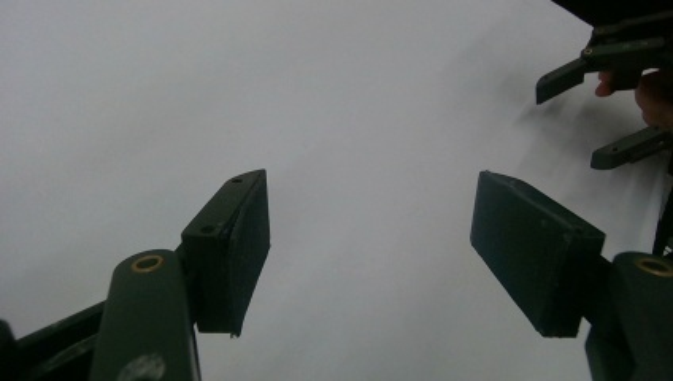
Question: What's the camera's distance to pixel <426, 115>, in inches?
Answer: The camera is 10.9 in from pixel <426, 115>.

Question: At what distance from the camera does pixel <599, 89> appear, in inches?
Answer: Roughly 11.7 in.

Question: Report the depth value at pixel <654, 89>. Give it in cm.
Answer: Its depth is about 27.4 cm.

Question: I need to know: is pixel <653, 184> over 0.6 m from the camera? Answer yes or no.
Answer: No

